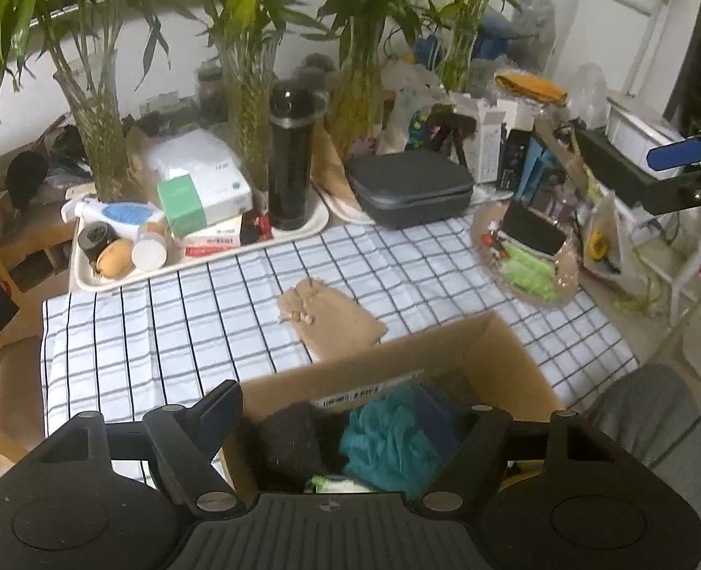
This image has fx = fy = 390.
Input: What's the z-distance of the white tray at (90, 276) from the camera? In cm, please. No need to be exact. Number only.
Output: 49
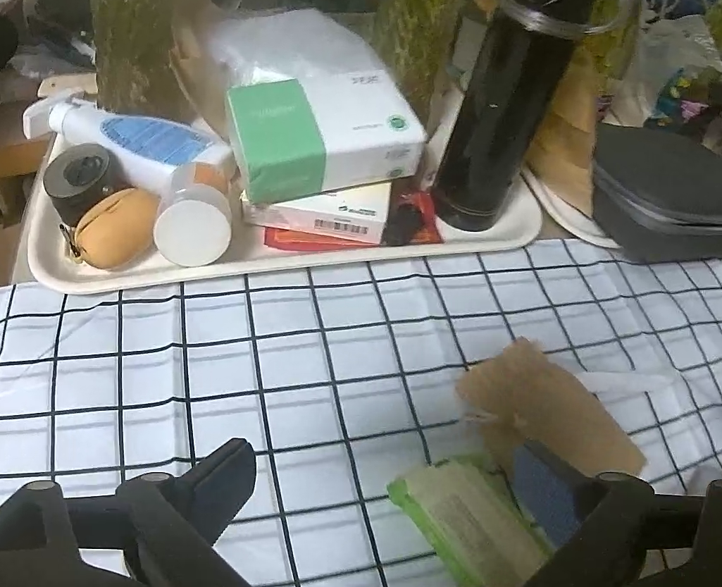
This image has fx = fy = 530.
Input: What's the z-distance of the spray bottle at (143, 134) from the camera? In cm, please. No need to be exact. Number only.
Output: 39
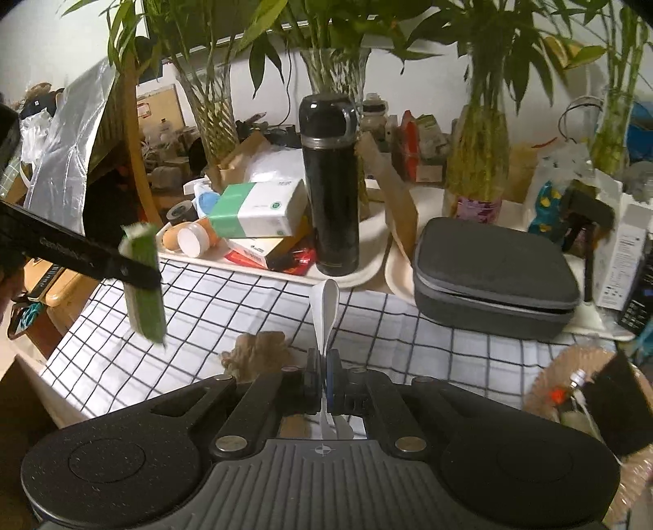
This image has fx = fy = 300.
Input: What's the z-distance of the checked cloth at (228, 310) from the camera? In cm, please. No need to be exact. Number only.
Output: 41
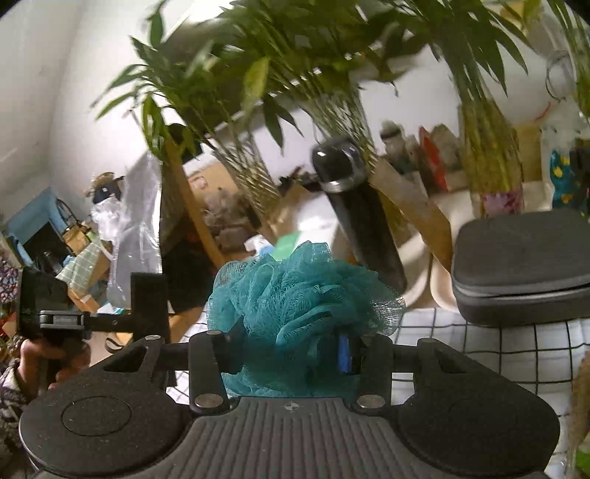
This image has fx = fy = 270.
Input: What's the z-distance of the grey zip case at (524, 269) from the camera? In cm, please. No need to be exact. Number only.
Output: 21
